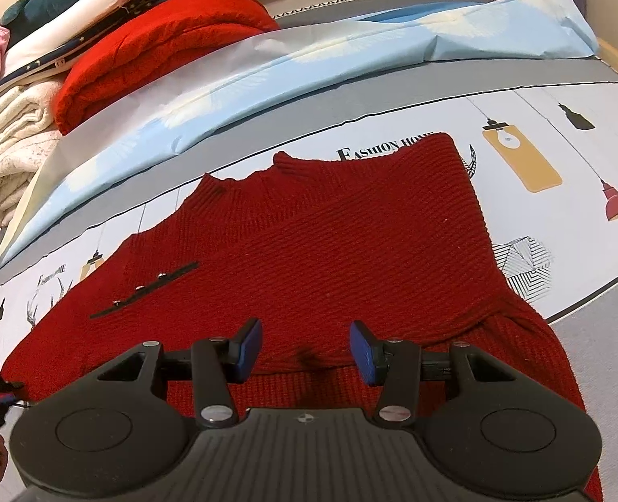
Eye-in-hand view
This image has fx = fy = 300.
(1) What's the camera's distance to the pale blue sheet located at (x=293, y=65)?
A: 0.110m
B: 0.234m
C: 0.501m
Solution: C
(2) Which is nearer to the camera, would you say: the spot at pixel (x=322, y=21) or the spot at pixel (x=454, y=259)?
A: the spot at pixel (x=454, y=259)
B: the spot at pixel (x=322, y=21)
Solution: A
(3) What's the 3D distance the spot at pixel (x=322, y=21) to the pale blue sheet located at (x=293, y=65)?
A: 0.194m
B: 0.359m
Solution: B
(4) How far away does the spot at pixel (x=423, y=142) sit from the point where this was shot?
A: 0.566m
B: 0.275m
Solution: B
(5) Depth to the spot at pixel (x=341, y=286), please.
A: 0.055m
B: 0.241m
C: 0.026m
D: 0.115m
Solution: B
